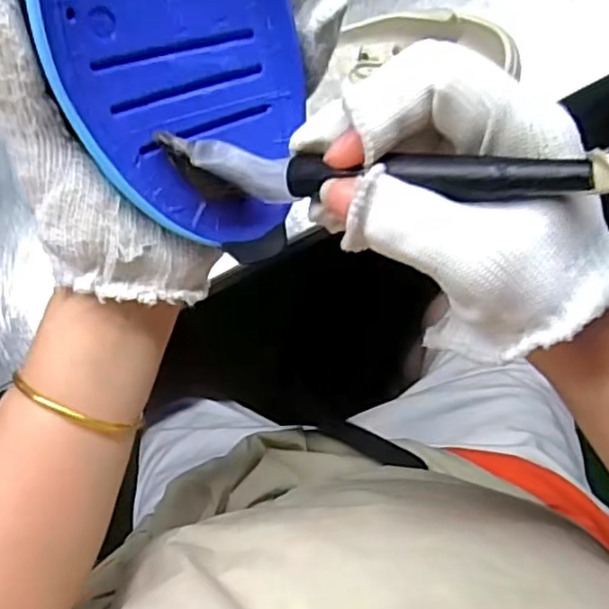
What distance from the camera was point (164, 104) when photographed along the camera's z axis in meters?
0.26

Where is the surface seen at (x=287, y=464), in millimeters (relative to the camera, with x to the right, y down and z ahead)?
(-12, 110, 437)

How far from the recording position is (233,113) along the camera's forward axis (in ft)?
0.90

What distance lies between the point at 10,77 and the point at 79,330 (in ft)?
0.34

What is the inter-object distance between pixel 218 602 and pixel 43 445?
102mm

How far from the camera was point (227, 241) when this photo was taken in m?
0.28

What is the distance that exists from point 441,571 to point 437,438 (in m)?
0.30

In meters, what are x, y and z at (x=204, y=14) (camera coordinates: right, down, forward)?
(-0.037, -0.104, 0.252)

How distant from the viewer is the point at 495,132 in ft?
0.72

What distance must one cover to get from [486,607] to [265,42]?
223 millimetres

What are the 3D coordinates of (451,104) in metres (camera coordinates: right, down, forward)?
(0.046, -0.061, 0.216)

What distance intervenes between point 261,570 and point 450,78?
0.20 metres

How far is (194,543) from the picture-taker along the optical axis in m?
0.30

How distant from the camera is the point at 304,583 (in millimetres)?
249

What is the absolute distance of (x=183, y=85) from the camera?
0.857ft

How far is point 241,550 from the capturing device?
11.11 inches

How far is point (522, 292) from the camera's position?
0.687 feet
